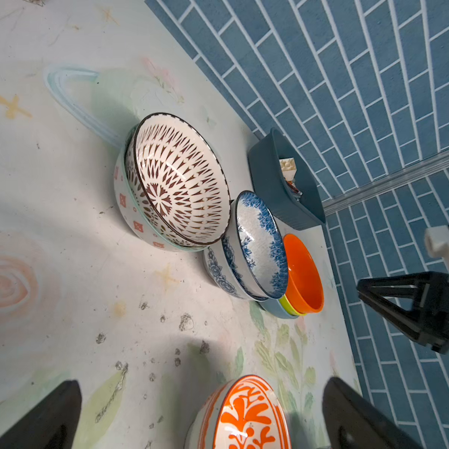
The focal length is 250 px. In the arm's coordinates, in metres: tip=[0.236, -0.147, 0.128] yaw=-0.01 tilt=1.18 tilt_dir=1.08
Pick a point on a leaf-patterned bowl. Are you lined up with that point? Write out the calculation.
Leaf-patterned bowl: pixel (245, 418)
Where the gripper would land if it went straight down: (63, 384)
Error right in the picture ~ 0.173 m
Error up in the picture ~ -0.028 m
Picture right, in the arm's axes = (cos(yaw), sin(yaw)) = (cos(-0.01), sin(-0.01)) = (1.000, -0.010)
Picture up, in the arm's axes = (-sin(yaw), cos(yaw)) = (0.010, 1.000)
Move = error right * picture right + error up * picture up = 0.173 * (1.000, -0.010) + (-0.028) * (0.010, 1.000) = (0.173, -0.030) m
Target = tip + move = (0.236, -0.147) + (0.173, -0.030) = (0.409, -0.177) m
Distance to move = sqrt(0.173**2 + (-0.030)**2) = 0.176 m
Lined up (within 0.02 m)? 0.176 >= 0.02, so no
